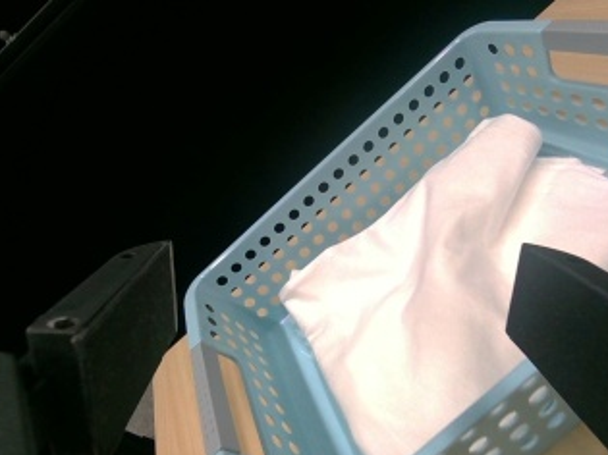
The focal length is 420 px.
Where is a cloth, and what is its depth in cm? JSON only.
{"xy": [460, 261], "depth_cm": 23.9}
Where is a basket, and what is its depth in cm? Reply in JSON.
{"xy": [317, 240], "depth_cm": 33.4}
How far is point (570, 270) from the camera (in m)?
0.080
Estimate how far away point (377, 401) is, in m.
0.230
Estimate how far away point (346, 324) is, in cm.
28.4
